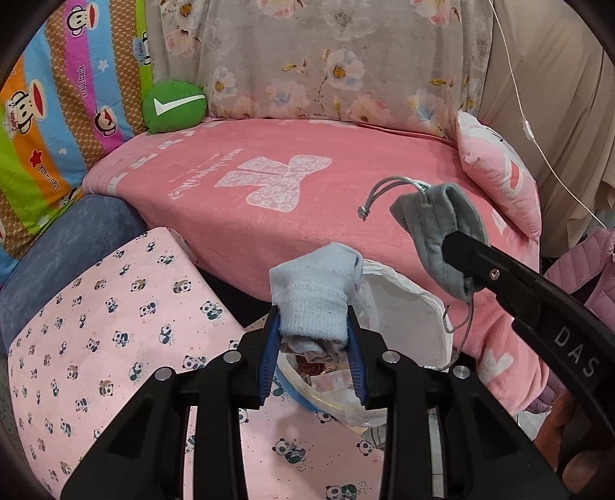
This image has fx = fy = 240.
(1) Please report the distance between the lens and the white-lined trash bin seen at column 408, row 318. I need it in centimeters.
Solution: Estimated at 37.2 centimeters.
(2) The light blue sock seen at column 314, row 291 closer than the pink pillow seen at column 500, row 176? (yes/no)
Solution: Yes
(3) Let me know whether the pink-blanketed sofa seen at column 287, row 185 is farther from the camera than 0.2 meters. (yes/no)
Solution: Yes
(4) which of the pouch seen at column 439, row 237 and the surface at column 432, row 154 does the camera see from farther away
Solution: My answer is the surface at column 432, row 154.
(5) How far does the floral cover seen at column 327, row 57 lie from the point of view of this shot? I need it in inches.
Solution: Roughly 25.8 inches.
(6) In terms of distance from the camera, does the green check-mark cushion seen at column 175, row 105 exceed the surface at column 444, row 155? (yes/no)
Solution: Yes
